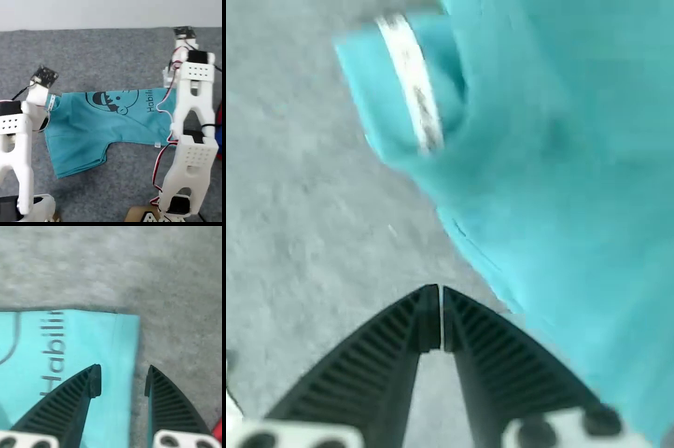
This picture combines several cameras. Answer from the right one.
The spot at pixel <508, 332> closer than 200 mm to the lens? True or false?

true

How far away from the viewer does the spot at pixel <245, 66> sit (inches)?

Somewhere near 7.5 in.

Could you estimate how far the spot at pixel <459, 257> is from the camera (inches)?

Close to 7.1 in.

